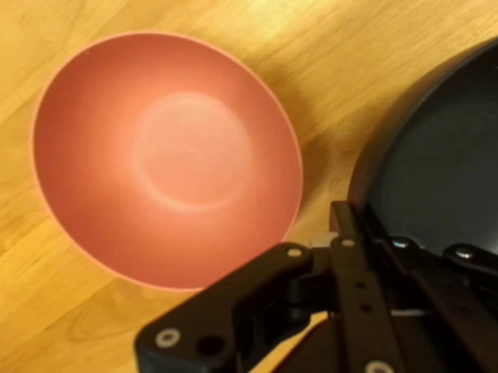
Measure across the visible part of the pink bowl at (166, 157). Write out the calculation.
Actual size ≈ 16.9 cm
Edges: (58, 222), (269, 90)
Apparent size = √((269 − 58)² + (222 − 90)²) = 249 px
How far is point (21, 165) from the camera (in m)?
0.311
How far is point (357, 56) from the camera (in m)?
0.270
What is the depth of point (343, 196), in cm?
30.9
